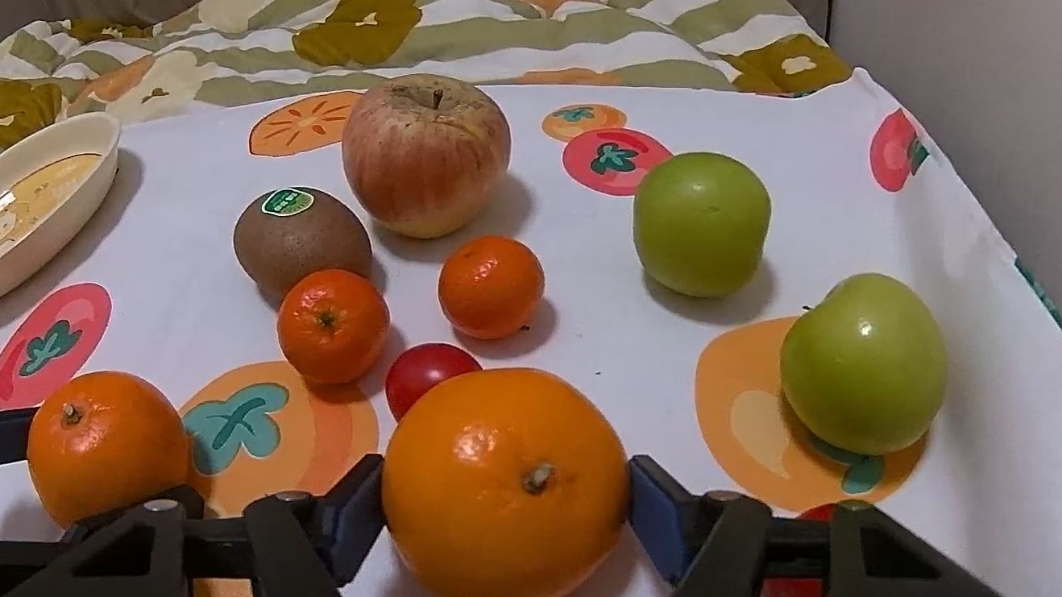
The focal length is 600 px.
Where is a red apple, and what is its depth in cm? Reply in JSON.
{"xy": [425, 156], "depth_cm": 21.6}
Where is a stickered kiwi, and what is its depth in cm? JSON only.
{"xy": [302, 245], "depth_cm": 21.4}
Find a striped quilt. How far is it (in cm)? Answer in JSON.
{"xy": [413, 23], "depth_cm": 83.6}
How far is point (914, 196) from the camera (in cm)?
22.1
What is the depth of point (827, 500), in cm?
16.0
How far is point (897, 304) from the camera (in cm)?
14.9
